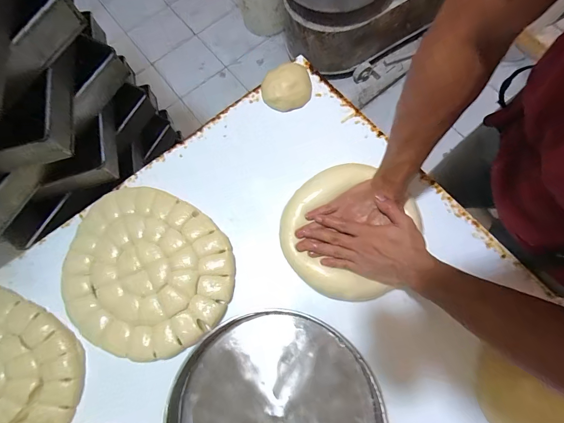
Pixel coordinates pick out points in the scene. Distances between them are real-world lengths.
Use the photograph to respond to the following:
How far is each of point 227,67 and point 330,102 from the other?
1244mm

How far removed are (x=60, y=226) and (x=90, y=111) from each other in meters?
0.233

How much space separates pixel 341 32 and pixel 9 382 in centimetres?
151.8

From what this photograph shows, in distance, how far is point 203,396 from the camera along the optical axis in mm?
520

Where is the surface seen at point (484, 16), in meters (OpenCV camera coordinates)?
(0.183, -0.177, 0.290)

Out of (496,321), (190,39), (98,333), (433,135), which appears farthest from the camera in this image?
(190,39)

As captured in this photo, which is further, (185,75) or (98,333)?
(185,75)

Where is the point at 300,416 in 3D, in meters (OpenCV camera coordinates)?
(0.030, 0.325, 0.506)

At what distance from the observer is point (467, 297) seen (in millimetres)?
376

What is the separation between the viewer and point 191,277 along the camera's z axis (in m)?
0.562

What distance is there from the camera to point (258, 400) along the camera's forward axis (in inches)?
20.26

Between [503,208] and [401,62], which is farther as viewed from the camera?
[401,62]

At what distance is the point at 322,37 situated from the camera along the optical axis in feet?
4.741

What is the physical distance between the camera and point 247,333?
1.790 ft

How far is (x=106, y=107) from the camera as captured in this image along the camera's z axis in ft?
2.061

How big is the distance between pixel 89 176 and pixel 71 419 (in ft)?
1.342

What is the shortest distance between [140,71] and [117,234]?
4.476ft

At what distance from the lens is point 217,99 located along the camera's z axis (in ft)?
5.700

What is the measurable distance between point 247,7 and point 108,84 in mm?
1286

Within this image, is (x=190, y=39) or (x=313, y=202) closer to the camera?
(x=313, y=202)

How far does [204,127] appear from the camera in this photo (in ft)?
2.216

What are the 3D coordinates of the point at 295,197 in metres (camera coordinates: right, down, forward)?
(0.024, -0.025, 0.575)

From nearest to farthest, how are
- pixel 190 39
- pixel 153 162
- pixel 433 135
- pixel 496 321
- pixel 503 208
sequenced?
pixel 496 321, pixel 433 135, pixel 503 208, pixel 153 162, pixel 190 39
